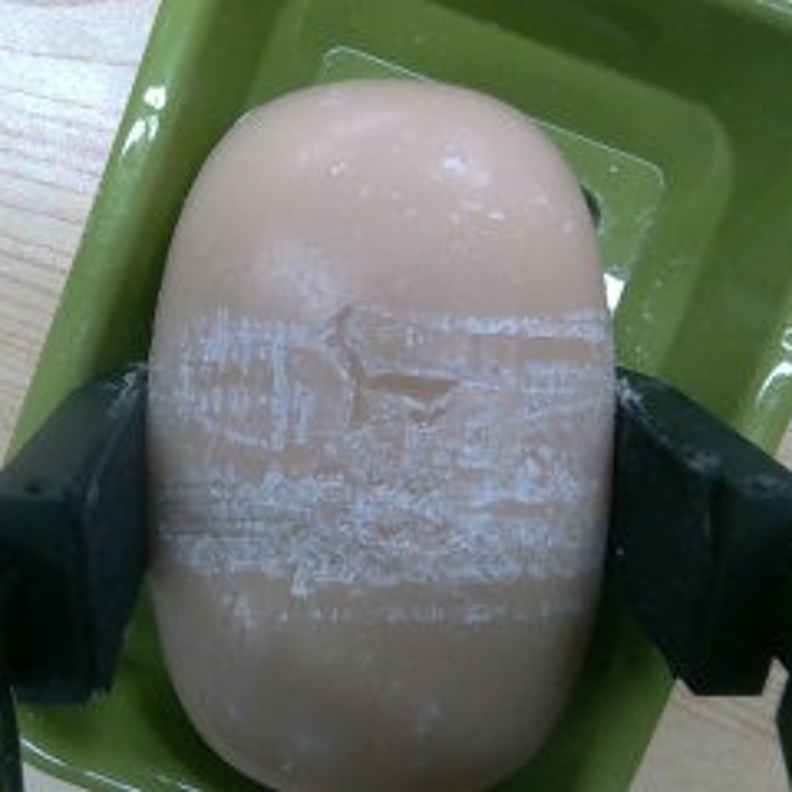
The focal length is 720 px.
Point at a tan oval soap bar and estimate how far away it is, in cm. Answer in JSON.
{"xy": [381, 404], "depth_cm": 7.2}
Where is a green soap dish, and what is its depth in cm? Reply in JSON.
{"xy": [714, 103], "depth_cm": 11.2}
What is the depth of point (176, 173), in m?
0.087
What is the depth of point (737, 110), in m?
0.109
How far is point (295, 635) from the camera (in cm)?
7.5
